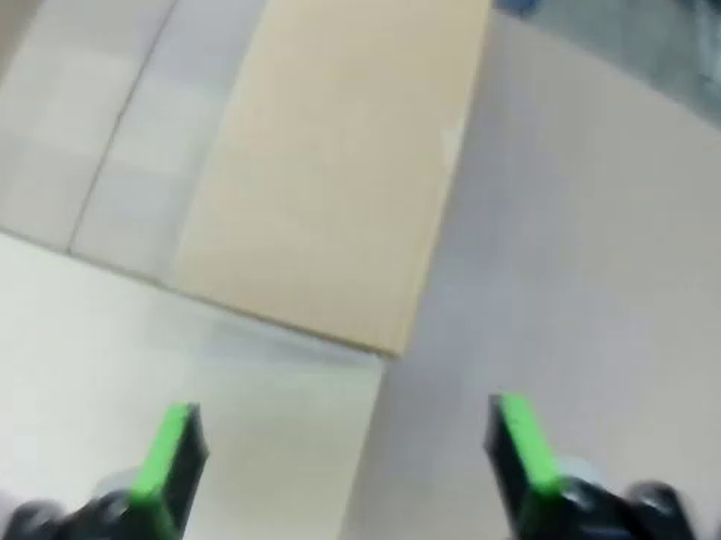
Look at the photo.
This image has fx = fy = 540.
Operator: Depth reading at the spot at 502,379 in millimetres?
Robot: Roughly 388 mm.
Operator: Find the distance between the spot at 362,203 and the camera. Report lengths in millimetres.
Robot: Looks like 265 mm.
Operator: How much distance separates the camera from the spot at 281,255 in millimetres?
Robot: Looks like 249 mm.
